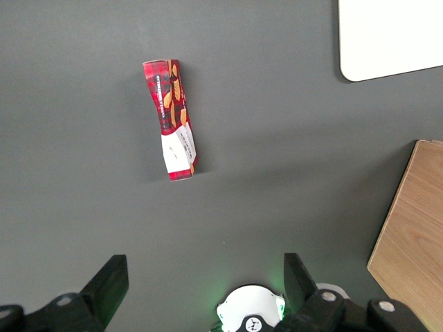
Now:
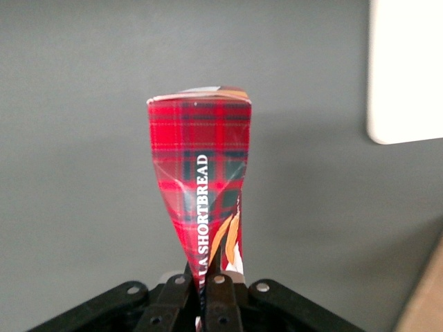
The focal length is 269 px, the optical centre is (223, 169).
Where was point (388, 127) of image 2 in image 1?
[358, 65]
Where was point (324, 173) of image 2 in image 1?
[305, 110]
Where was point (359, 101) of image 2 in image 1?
[332, 42]
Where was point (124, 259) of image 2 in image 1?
[134, 201]
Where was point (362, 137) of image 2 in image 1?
[336, 76]
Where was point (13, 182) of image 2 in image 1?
[31, 135]
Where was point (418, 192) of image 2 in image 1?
[387, 124]
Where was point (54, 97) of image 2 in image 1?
[63, 51]
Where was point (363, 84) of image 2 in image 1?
[335, 26]
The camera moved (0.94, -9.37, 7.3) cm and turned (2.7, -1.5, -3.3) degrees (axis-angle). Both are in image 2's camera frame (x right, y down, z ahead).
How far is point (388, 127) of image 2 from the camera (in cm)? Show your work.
Match in image 1: (358, 65)
Lens distortion: small
Corrected for the turn = (358, 65) rotated by (-2.7, 1.5, 3.3) degrees = (370, 86)
Shift in y = 86 - 127 = -41 px
Pixels from centre = 86 - 169 = -83 px
Depth = (focal length * move down - pixels from centre * move ahead) / shift = (269 * (-9.37) - (-83) * 7.3) / (-41) = (-2520.53 - (-605.9)) / (-41) = -1914.63 / (-41) = 46.7 cm
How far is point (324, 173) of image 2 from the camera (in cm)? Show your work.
Match in image 1: (305, 110)
Lens distortion: small
Corrected for the turn = (305, 110) rotated by (-2.7, 1.5, 3.3) degrees = (315, 128)
Shift in y = 128 - 173 = -45 px
Pixels from centre = 128 - 169 = -41 px
Depth = (focal length * move down - pixels from centre * move ahead) / shift = (269 * (-9.37) - (-41) * 7.3) / (-45) = (-2520.53 - (-299.3)) / (-45) = -2221.23 / (-45) = 49.4 cm
